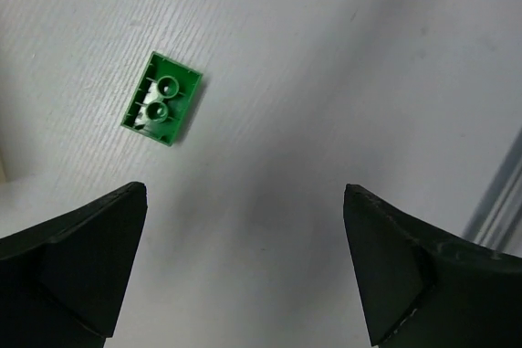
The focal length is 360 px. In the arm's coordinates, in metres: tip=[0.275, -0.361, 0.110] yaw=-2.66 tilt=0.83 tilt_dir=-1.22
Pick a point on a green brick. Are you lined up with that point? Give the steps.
Green brick: pixel (160, 104)
Spot straight below the gripper: (229, 167)
Gap right in the image ≈ -0.043 m
Gap up in the image ≈ 0.041 m
Image right, in the arm's axes = (cos(yaw), sin(yaw)) = (cos(-2.66), sin(-2.66)) = (-0.886, -0.463)
Image up, in the arm's axes = (-sin(yaw), cos(yaw)) = (0.463, -0.886)
Move = gap right · image right + gap up · image up = -0.043 · (-0.886, -0.463) + 0.041 · (0.463, -0.886) = (0.057, -0.016) m
Goal = tip + move = (0.275, -0.361) + (0.057, -0.016) = (0.332, -0.377) m
Distance to move = √(0.057² + (-0.016)²) = 0.059 m
Lined up (within 0.02 m)? 0.059 ≥ 0.02, so no
